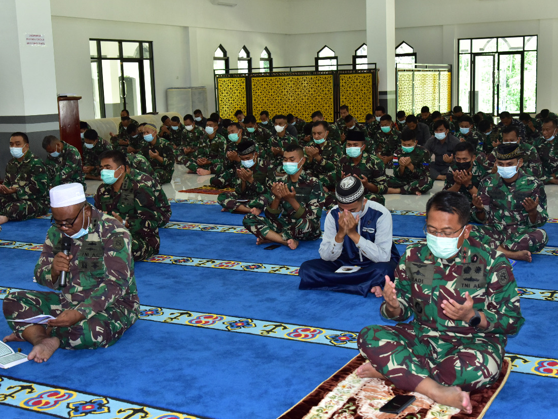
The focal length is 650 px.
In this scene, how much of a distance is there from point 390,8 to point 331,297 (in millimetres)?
9817

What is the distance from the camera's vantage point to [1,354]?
135 inches

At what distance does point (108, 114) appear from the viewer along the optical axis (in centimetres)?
1453

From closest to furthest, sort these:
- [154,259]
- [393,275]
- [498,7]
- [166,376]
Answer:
[166,376]
[393,275]
[154,259]
[498,7]

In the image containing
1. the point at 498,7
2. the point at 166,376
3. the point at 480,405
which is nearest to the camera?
the point at 480,405

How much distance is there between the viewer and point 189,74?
1617 cm

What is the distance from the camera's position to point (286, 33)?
19.5m

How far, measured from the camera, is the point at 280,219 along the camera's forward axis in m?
5.72

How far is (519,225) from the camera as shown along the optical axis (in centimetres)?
513

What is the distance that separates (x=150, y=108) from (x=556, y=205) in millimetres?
10723

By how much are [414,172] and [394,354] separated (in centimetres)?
551

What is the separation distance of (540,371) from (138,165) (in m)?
4.66

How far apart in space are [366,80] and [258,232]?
312 inches

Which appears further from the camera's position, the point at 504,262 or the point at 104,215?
the point at 104,215

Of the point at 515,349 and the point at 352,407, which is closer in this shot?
the point at 352,407

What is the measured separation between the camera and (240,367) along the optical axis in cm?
322

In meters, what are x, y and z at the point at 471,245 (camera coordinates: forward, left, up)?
(2.74, -0.81, -0.15)

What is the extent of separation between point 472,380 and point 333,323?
1240mm

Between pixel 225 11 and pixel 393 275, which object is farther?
pixel 225 11

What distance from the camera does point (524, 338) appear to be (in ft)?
11.1

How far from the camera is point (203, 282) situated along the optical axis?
4.71m

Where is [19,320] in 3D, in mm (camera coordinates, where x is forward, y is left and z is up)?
(3282, 1296, -552)

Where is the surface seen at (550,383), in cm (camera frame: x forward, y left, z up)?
(286, -120, -77)
